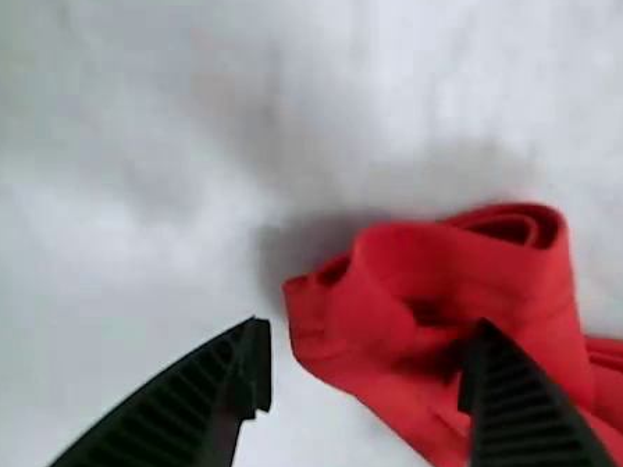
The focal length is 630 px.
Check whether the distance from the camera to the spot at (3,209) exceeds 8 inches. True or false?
False
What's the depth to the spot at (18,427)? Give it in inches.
Approx. 7.2 inches
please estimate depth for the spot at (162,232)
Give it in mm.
Approx. 142 millimetres
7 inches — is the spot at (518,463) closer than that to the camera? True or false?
True
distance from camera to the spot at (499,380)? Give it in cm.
Approx. 10.9 centimetres
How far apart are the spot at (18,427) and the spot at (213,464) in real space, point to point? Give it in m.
Approx. 0.110 metres
